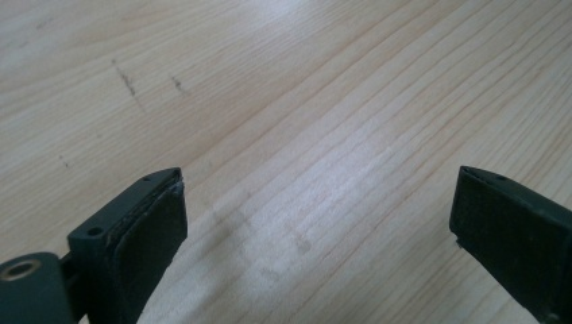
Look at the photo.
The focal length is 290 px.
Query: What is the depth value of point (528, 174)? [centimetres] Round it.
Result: 14 centimetres
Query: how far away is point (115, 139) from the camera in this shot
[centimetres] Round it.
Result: 16 centimetres
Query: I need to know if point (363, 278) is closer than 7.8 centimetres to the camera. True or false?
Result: False
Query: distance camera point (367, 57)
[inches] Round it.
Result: 7 inches
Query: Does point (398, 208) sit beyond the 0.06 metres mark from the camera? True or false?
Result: True
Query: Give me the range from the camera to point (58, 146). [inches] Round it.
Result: 6 inches
